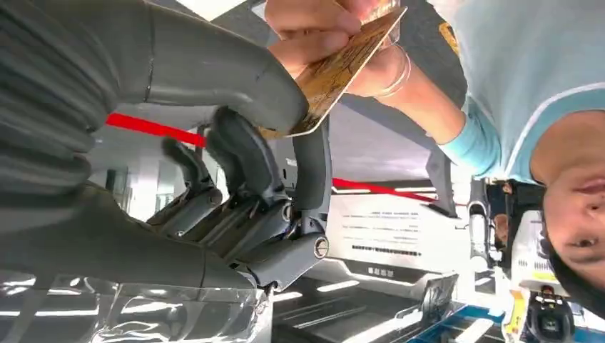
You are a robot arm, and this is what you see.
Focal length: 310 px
The spot at (464, 254) is at a depth of 18 feet.
Between the spot at (368, 232) and the spot at (496, 243), the one closer to the camera is the spot at (496, 243).
The offset in depth of the spot at (362, 220) relative to the spot at (571, 319) is 17 feet.
